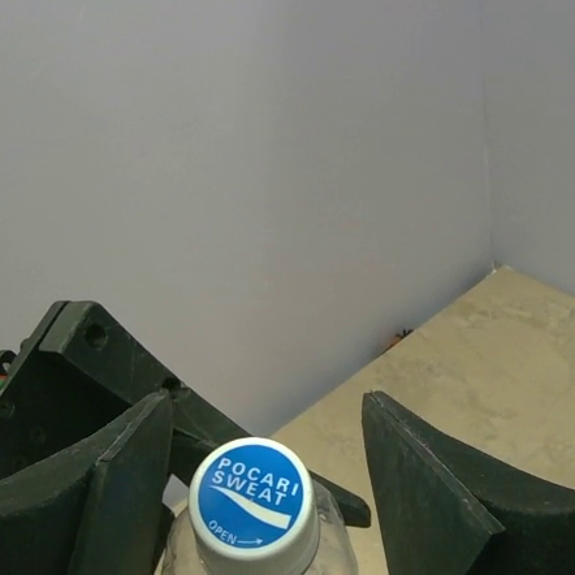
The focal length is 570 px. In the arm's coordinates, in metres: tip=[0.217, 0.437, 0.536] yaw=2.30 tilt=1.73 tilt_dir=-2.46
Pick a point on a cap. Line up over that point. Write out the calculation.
Cap: pixel (251, 493)
Going straight down, the gripper lands at: (312, 520)
Offset right in the picture ~ -0.004 m
Offset up in the picture ~ -0.021 m, after correcting for the viewing angle (in raw pixels, the point is above the landing spot)
Picture right, in the arm's axes = (cos(yaw), sin(yaw)) = (cos(2.30), sin(2.30)) = (-0.666, 0.746)
Picture up, in the arm's axes = (-sin(yaw), cos(yaw)) = (-0.746, -0.666)
Move = offset right * picture right + offset up * picture up = -0.004 * (-0.666, 0.746) + (-0.021) * (-0.746, -0.666) = (0.018, 0.011) m
New position = tip + move = (0.217, 0.437) + (0.018, 0.011) = (0.235, 0.448) m
Length of the move = sqrt(0.018**2 + 0.011**2) = 0.021 m
Lined up to begin with (within 0.02 m)? 0.021 >= 0.02, so no
